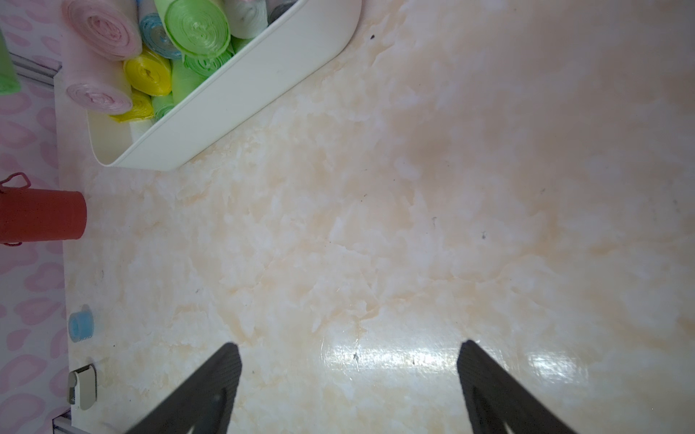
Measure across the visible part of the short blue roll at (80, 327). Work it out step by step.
Real size ~ 5.0 cm
Edges: (77, 312), (84, 339)
Size in the image = sqrt((84 - 77)**2 + (339 - 312)**2) = 28 px
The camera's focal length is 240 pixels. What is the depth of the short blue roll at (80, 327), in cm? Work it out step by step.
Distance from the camera = focal length * real size / size in the image = 240 * 5.0 / 28 = 42.9 cm
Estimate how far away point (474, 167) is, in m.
0.20
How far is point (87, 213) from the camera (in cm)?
48.0
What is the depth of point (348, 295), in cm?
24.3
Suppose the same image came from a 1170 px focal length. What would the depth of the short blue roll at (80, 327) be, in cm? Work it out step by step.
Distance from the camera = focal length * real size / size in the image = 1170 * 5.0 / 28 = 208.9 cm
